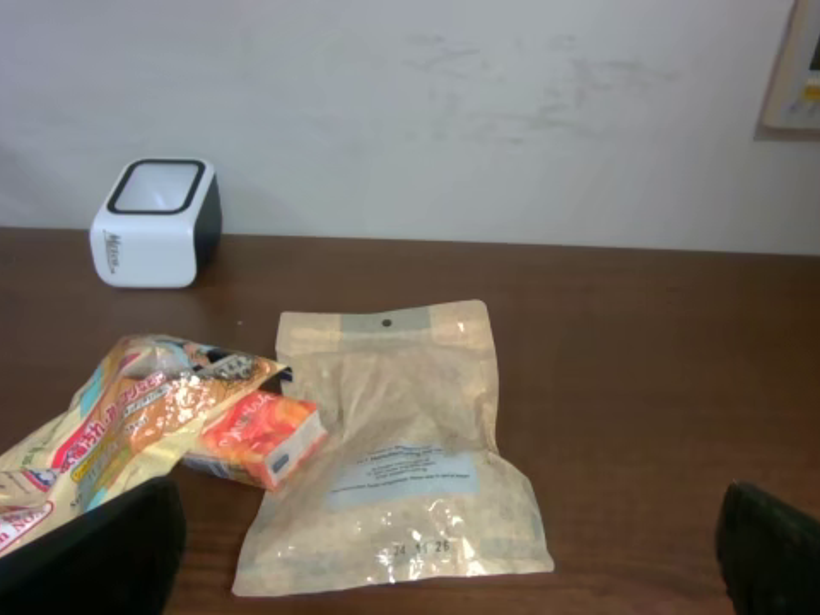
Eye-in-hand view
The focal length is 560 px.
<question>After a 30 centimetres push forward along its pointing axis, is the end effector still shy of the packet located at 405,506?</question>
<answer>No.</answer>
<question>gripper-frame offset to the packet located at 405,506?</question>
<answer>2.1 centimetres left; 12.6 centimetres down; 12.8 centimetres forward.</answer>
